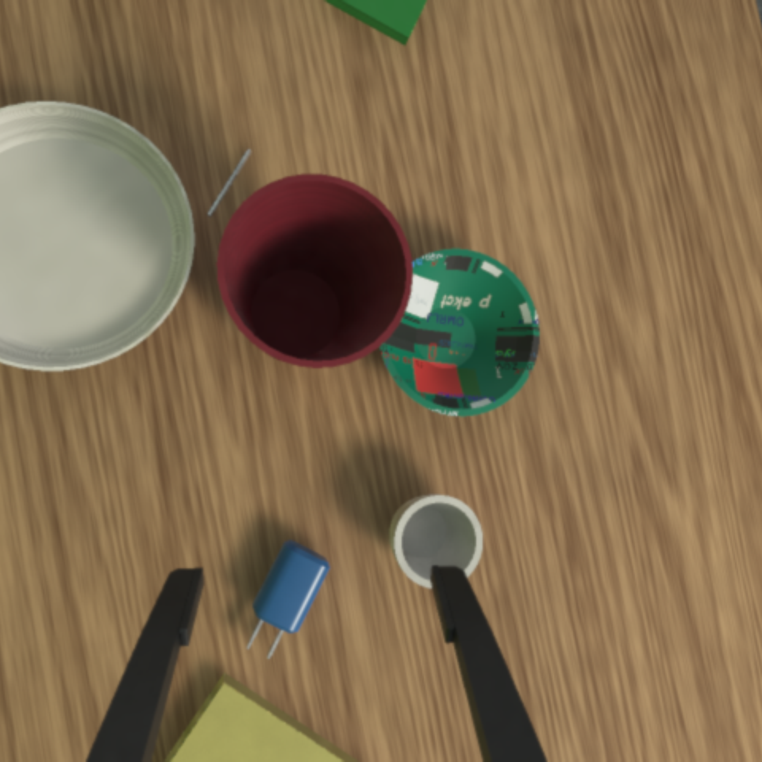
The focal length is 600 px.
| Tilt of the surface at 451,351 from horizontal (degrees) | 0 |
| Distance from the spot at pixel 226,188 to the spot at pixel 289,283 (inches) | 2.7 |
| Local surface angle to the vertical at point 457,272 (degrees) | 45 |
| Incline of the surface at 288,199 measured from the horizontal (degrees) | 83 |
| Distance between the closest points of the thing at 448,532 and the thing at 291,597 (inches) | 1.4 |
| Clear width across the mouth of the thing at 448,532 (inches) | 1.7 |
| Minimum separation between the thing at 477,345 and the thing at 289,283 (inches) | 0.5 |
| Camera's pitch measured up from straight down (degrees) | 14 |
